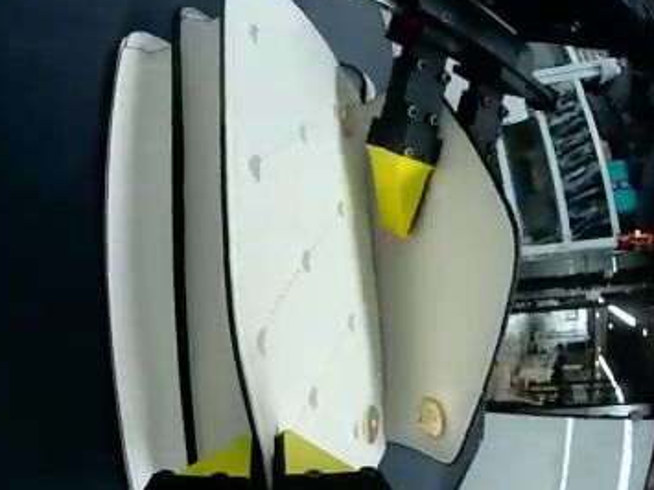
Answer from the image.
- the surface at column 498, row 245 camera depth (inches): 5.7
- the surface at column 30, row 350 depth from viewpoint (inches): 3.5
- distance from camera to the surface at column 328, row 245 (inches): 5.9
- distance from the surface at column 164, row 319 to the surface at column 30, row 350 (inches): 2.0
- the surface at column 546, row 389 depth estimate (inches): 129.6
